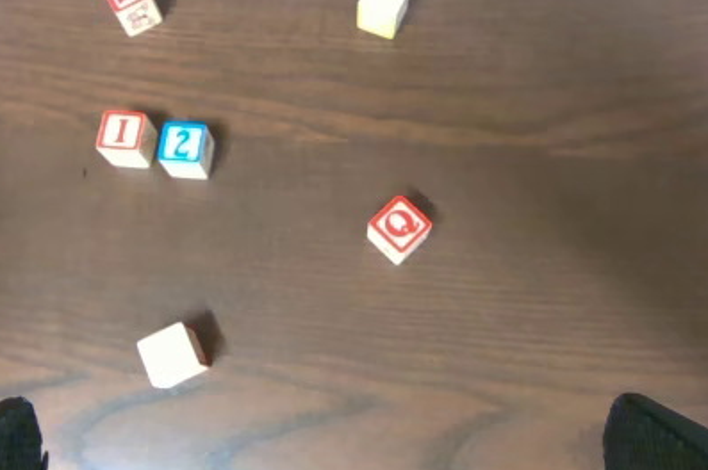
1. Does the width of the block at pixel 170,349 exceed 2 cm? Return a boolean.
True
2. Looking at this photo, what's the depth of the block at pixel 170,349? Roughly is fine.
0.36 m
